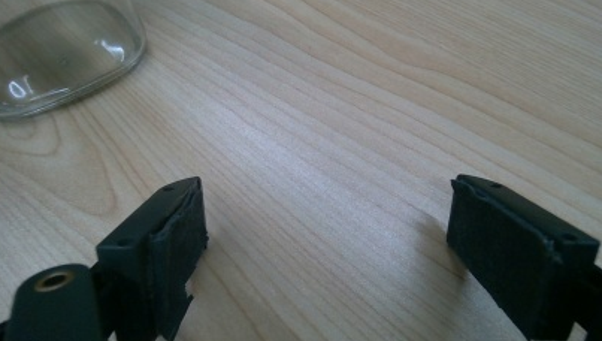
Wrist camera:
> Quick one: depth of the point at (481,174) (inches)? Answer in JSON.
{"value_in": 4.6}
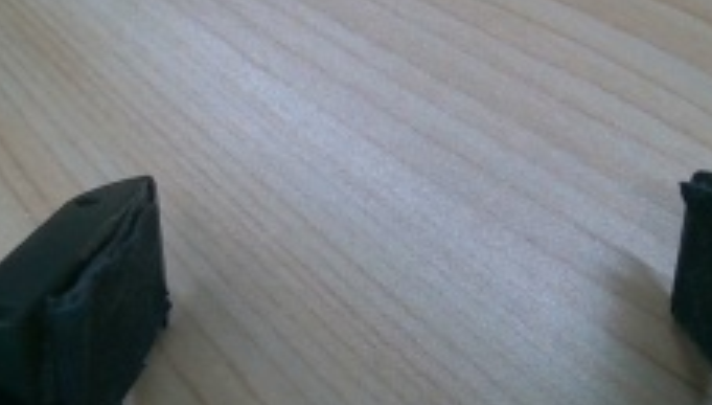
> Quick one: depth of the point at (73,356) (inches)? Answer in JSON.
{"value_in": 2.5}
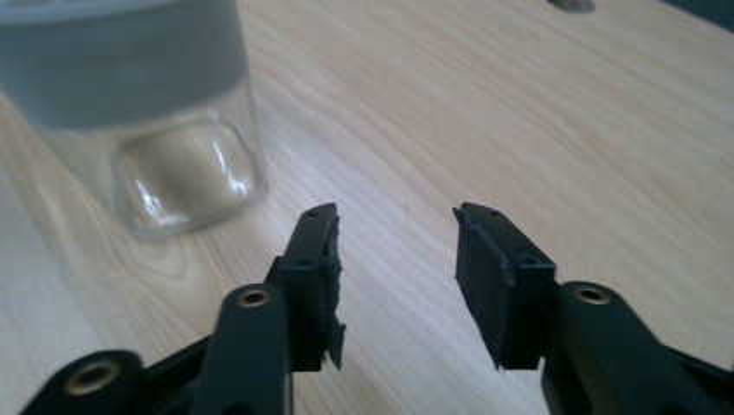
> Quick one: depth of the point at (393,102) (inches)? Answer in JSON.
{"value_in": 9.5}
